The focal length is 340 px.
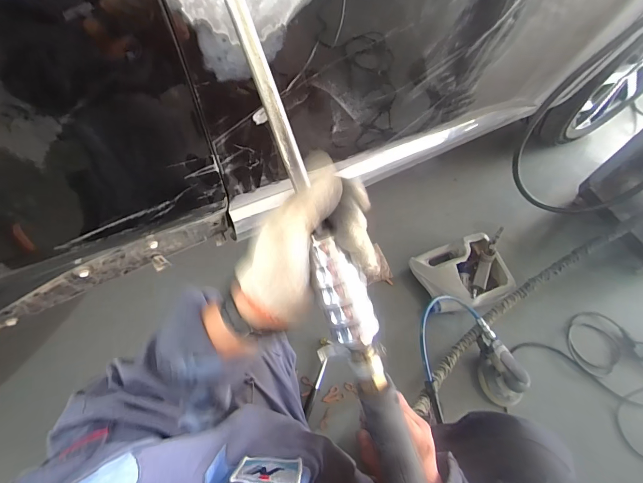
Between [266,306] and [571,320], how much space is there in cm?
134.4

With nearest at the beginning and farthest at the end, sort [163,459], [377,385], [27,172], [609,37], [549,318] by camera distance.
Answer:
1. [163,459]
2. [377,385]
3. [27,172]
4. [609,37]
5. [549,318]

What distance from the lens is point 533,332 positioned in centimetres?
133.2

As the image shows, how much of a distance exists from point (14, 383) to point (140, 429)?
1.10m

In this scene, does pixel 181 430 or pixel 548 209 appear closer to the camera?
pixel 181 430

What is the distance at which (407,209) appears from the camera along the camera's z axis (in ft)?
5.29

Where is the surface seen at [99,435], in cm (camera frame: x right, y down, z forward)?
(-19.8, 17.3, 30.3)

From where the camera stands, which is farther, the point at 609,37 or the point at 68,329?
the point at 68,329

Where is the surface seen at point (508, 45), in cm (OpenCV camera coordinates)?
(39.5, -41.3, 71.8)

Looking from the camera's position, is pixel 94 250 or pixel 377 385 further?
pixel 94 250

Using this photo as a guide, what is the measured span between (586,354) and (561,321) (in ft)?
0.42

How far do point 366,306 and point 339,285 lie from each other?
3.6 cm

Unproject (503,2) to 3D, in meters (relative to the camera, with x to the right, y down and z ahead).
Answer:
(0.322, -0.422, 0.601)

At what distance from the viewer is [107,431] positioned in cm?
30.8

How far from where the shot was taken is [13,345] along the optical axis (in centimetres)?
102.3

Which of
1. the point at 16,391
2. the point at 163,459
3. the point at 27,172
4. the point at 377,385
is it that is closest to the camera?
the point at 163,459

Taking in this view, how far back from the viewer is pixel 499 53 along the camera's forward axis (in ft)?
2.38

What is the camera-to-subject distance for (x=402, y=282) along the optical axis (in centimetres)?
124.4

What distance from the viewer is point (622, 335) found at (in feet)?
3.71

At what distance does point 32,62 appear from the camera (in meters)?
0.53

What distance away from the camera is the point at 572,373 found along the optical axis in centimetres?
110.1

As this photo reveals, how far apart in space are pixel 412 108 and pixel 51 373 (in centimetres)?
135.4

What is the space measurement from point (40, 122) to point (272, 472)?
435 mm
